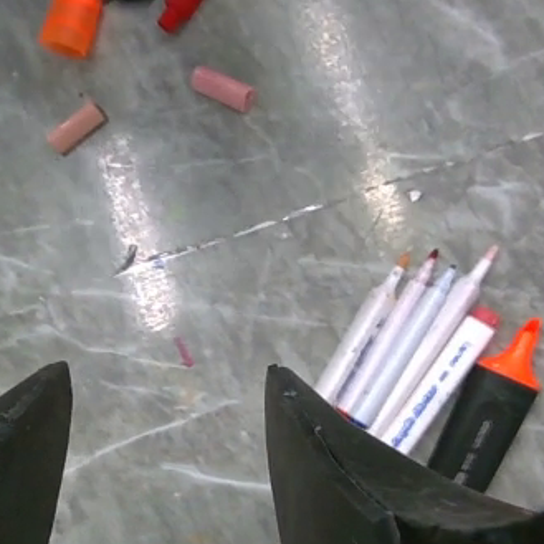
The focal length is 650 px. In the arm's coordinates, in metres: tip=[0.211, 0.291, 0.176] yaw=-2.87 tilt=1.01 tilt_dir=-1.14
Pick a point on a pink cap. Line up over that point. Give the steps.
Pink cap: pixel (214, 85)
Where the gripper would land: (264, 377)
Offset right in the picture ~ -0.021 m
Offset up in the picture ~ 0.141 m
Picture right, in the arm's axes = (cos(yaw), sin(yaw)) = (cos(-2.87), sin(-2.87)) = (-0.963, -0.268)
Picture up, in the arm's axes = (-sin(yaw), cos(yaw)) = (0.268, -0.963)
Move = offset right * picture right + offset up * picture up = -0.021 * (-0.963, -0.268) + 0.141 * (0.268, -0.963) = (0.058, -0.130) m
New position = tip + move = (0.211, 0.291) + (0.058, -0.130) = (0.269, 0.161) m
Distance to move = sqrt(0.058**2 + (-0.130)**2) = 0.142 m
Lined up to begin with (within 0.02 m)? 0.142 >= 0.02, so no
